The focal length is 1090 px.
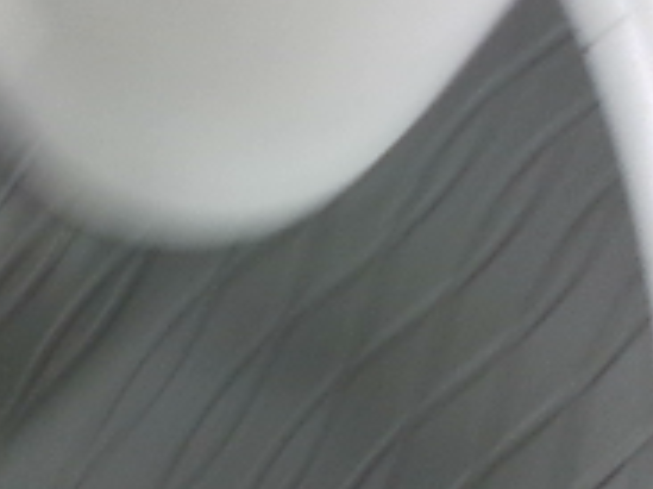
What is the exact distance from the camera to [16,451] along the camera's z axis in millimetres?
130

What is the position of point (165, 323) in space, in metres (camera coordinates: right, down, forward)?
(-0.020, 0.010, 0.137)

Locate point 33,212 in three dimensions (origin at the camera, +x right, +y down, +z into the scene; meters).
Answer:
(-0.037, -0.004, 0.138)

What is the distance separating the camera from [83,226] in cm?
13.8

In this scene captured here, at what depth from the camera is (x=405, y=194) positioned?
0.474ft

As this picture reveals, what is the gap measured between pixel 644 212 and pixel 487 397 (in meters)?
0.033

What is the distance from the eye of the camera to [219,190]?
0.449 ft

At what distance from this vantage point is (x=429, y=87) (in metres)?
0.146

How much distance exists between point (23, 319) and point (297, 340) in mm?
34

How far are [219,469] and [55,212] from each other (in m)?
0.038

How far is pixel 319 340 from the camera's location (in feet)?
0.455

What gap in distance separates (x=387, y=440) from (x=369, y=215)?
2.9 cm

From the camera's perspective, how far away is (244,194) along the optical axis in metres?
0.138

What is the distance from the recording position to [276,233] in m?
0.141

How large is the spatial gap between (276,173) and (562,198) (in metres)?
0.039

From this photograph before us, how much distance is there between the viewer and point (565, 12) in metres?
0.152

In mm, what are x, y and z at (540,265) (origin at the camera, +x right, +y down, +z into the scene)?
(28, 3, 145)
